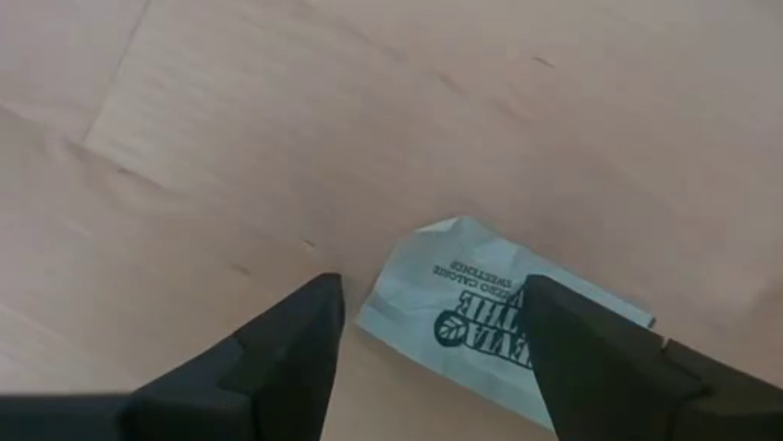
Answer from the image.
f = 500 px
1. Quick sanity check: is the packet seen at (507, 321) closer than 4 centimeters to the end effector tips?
yes
